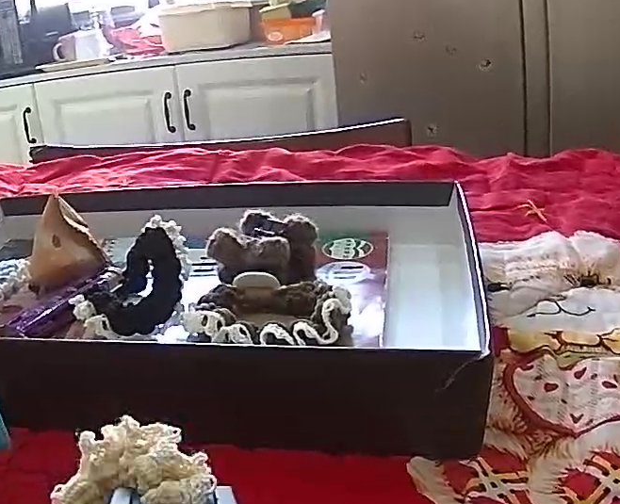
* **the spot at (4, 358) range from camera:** 25cm.
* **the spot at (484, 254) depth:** 41cm.
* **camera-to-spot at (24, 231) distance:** 47cm.
